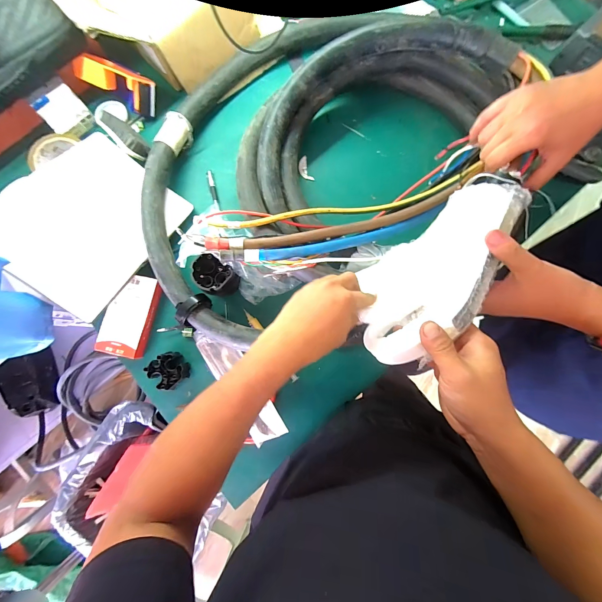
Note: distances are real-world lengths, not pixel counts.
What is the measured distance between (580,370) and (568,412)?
140 mm

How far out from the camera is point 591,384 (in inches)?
19.30

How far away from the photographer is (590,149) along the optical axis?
54.7 cm

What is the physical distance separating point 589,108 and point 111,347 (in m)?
0.741

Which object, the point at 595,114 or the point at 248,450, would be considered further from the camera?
the point at 248,450

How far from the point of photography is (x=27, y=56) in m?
0.474

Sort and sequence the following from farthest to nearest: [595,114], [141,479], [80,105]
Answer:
[80,105], [595,114], [141,479]

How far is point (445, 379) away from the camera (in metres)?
0.260

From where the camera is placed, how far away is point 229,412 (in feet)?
0.813

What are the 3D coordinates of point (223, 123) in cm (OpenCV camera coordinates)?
(-16.1, -36.5, 58.1)

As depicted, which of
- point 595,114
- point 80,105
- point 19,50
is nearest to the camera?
point 595,114

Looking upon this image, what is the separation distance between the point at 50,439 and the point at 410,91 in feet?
6.707

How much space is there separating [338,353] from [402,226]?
24.3 centimetres

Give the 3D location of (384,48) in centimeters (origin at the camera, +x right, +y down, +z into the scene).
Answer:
(14.6, -44.1, 50.0)

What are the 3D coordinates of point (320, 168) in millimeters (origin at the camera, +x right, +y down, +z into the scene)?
(40, -267, 571)

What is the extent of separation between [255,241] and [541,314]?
37.1cm

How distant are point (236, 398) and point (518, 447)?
0.254 metres

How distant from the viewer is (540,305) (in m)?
0.309

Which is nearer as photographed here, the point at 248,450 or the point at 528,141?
the point at 528,141

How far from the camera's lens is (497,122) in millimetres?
371

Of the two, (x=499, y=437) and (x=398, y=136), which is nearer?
(x=499, y=437)

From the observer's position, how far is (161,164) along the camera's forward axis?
514 millimetres

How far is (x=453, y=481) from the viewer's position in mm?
268
